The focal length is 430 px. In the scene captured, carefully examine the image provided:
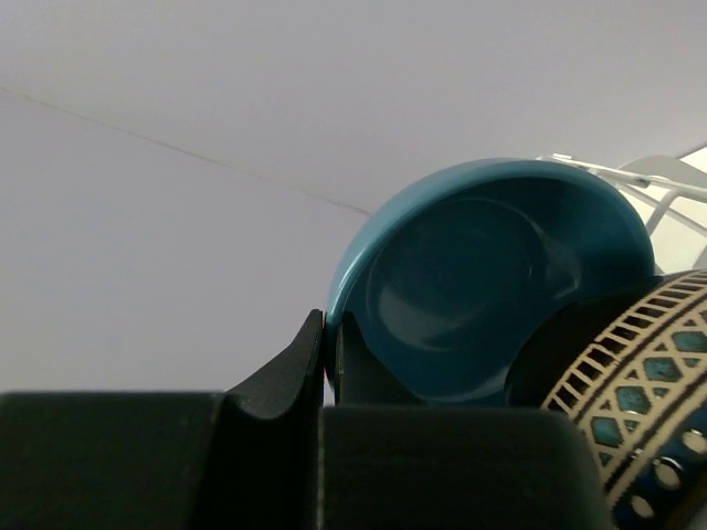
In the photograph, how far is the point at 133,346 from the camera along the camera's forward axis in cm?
42.7

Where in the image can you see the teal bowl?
(485, 276)

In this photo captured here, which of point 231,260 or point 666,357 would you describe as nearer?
point 666,357

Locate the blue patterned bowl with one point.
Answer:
[645, 388]

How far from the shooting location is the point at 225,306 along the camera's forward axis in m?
0.48

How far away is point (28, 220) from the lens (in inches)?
16.55

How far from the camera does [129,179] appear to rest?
0.48 metres

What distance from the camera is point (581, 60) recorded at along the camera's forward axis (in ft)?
1.11

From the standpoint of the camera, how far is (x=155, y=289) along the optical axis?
0.45 metres

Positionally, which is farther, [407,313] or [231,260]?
[231,260]

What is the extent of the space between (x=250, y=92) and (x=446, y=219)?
319 millimetres

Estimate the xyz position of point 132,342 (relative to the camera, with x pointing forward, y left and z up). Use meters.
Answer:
(0.427, 0.219, -0.075)

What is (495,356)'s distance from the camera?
0.18m

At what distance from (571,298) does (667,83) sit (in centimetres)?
29.7

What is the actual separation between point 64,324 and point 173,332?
98mm

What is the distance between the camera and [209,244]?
495 millimetres

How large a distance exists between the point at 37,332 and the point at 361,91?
373mm

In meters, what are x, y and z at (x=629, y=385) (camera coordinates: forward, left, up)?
(0.088, -0.057, -0.024)

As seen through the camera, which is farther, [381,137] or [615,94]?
[381,137]
